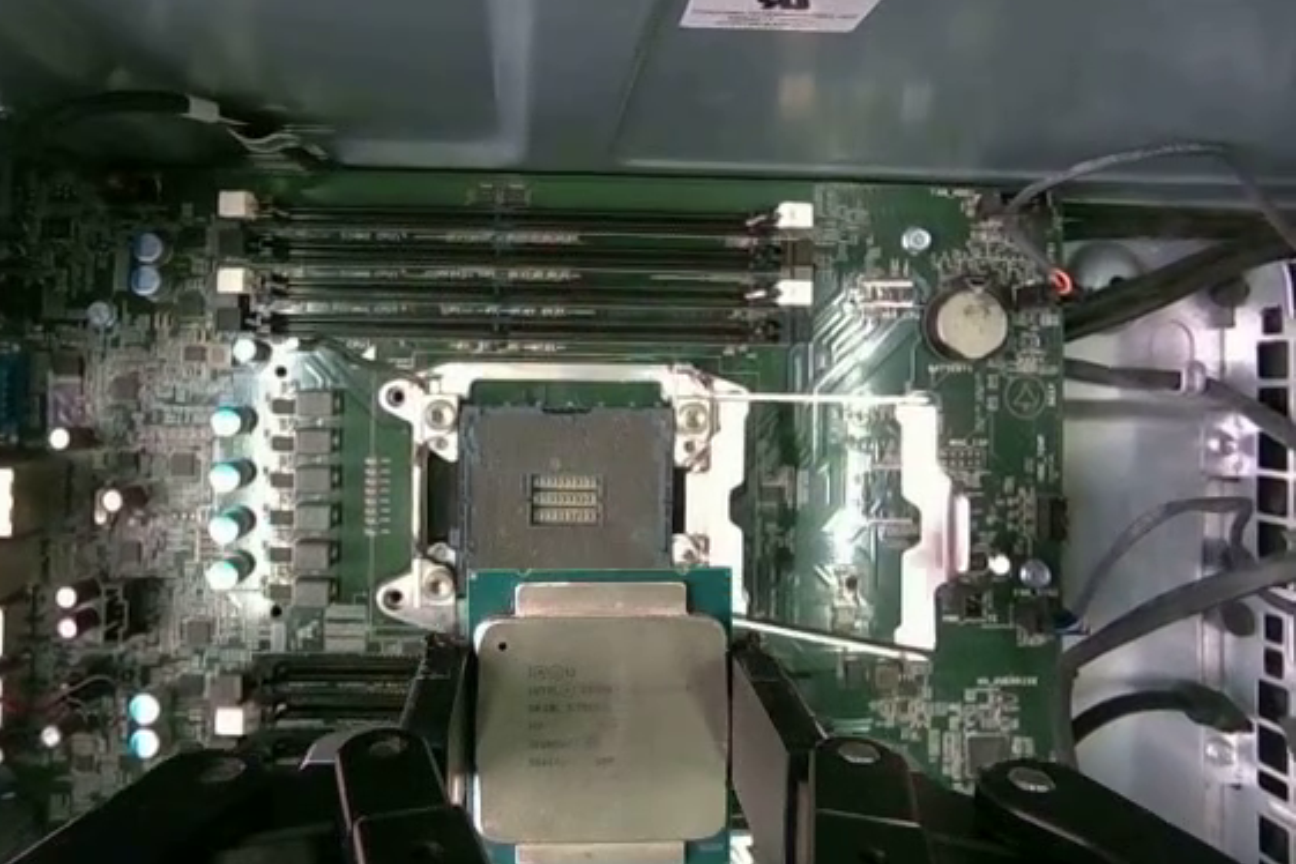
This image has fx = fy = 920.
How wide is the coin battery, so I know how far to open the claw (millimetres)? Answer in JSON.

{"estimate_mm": 24}

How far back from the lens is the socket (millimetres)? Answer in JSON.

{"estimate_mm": 254}

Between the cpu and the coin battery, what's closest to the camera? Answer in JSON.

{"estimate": "cpu"}

